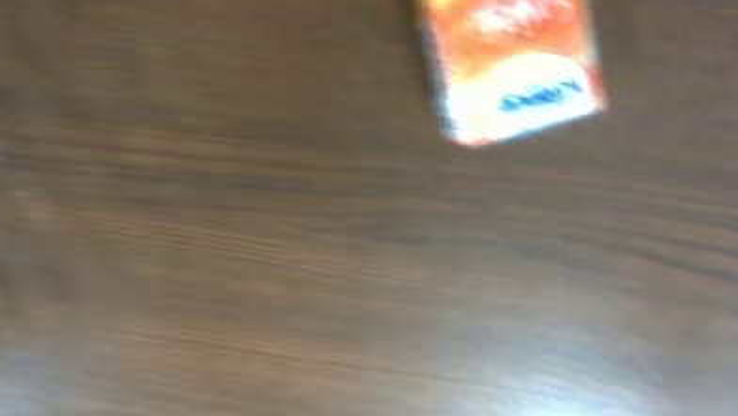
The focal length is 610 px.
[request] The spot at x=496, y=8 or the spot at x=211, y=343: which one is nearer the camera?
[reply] the spot at x=496, y=8
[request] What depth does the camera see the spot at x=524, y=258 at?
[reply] ~276 mm
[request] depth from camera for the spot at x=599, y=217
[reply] ~275 mm
